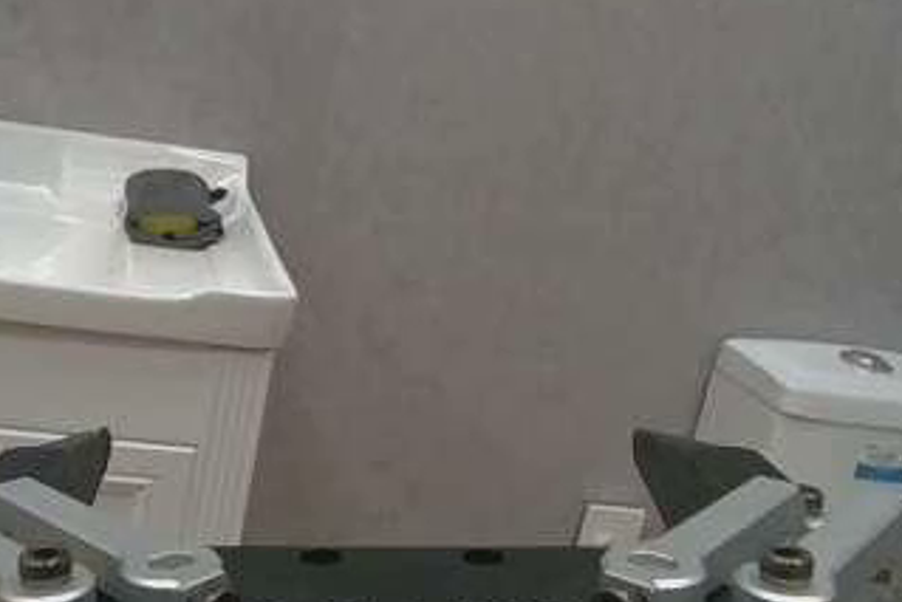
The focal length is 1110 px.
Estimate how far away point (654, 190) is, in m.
1.45
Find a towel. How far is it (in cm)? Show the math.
Position in the image: (173, 207)
Edges: (126, 204), (219, 212)
Apparent size = sqrt((219 - 126)^2 + (212 - 204)^2) = 93 px
Actual size: about 9.9 cm
Depth = focal length * actual size / apparent size = 1110 * 9.9 / 93 = 118.2 cm
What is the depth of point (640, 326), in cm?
149.7
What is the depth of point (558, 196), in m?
1.44
